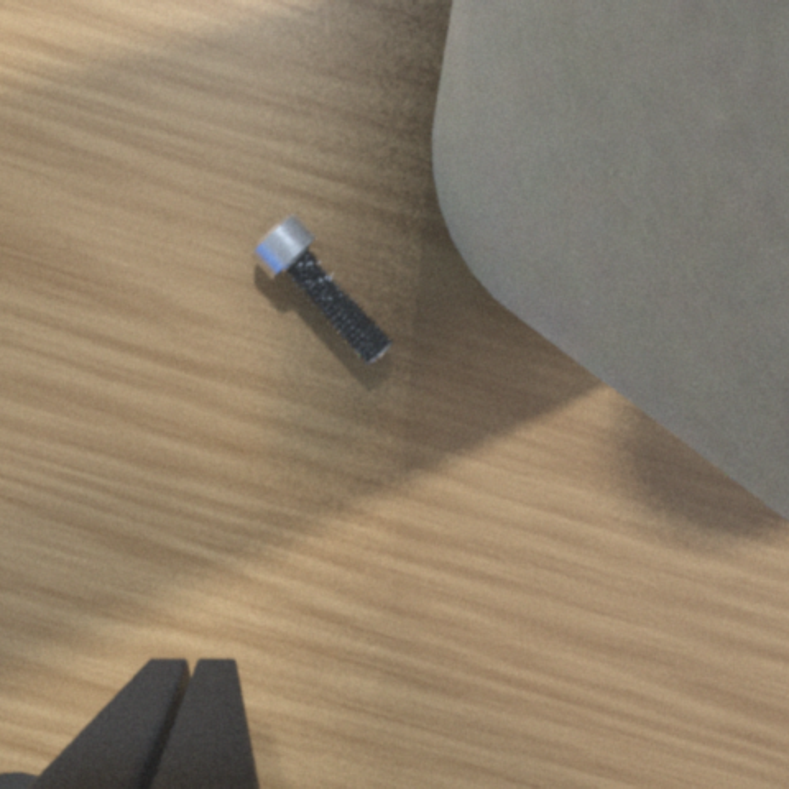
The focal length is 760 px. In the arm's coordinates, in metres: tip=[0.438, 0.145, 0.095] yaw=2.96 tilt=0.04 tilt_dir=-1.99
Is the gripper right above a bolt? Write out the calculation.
Bolt: at (295, 257)
Where the gripper would land: (231, 587)
Offset right in the picture: about 0.011 m
Offset up in the picture: about 0.054 m
Picture right, in the arm's axes = (cos(yaw), sin(yaw)) = (cos(2.96), sin(2.96)) = (-0.984, 0.181)
Picture up, in the arm's axes = (-sin(yaw), cos(yaw)) = (-0.181, -0.984)
Move = offset right * picture right + offset up * picture up = 0.011 * (-0.984, 0.181) + 0.054 * (-0.181, -0.984) = (-0.021, -0.051) m
Goal = tip + move = (0.438, 0.145) + (-0.021, -0.051) = (0.417, 0.094) m
Distance to move = sqrt((-0.021)^2 + (-0.051)^2) = 0.055 m
Lined up (within 0.02 m)? 0.055 >= 0.02, so no
